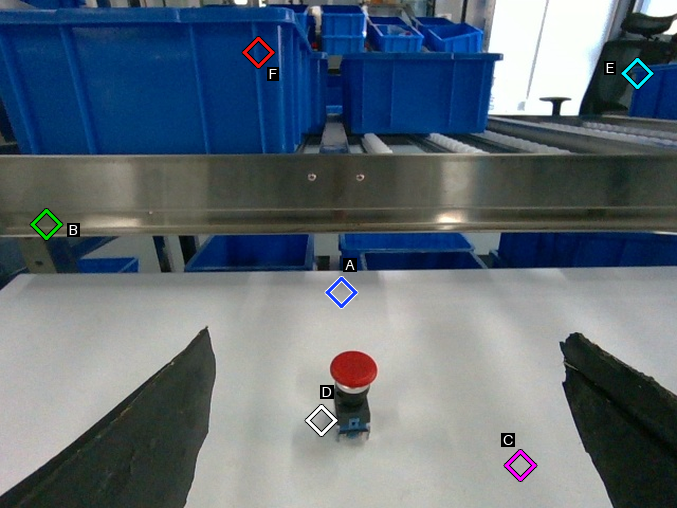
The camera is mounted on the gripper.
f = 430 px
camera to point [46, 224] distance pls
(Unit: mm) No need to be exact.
544
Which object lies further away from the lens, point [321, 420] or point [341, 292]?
point [341, 292]
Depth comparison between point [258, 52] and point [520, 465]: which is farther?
point [258, 52]
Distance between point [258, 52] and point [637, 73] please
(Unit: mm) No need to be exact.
1340
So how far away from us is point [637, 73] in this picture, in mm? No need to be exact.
1296
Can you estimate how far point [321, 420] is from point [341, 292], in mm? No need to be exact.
207
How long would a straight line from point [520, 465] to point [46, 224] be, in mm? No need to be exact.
603
